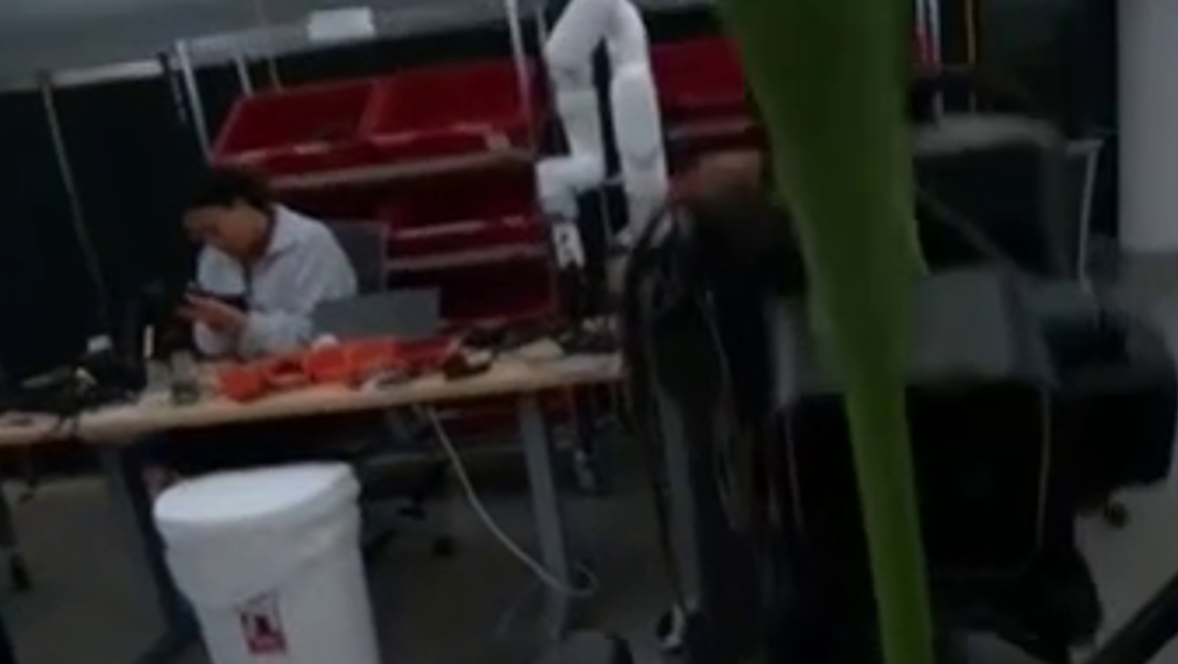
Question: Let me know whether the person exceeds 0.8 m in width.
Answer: no

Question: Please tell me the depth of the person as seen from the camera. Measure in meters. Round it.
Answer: roughly 3.2 m

